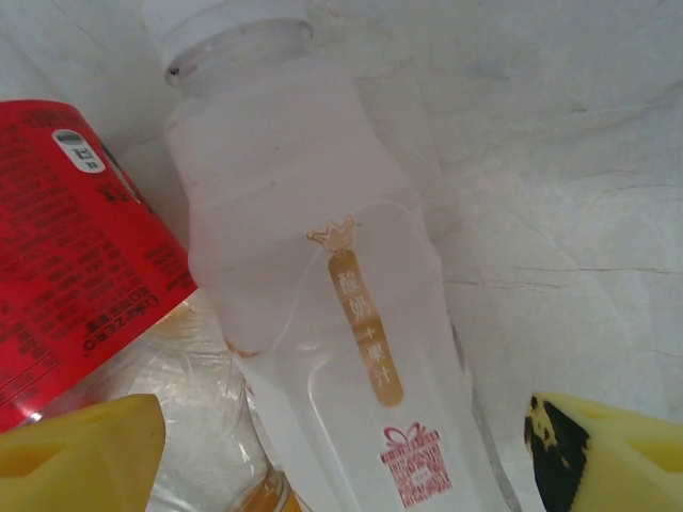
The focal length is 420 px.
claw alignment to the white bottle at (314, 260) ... left by 6 mm, then up by 32 mm
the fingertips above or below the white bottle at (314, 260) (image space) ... below
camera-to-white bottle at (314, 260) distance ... 90 mm
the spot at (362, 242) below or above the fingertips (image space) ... above
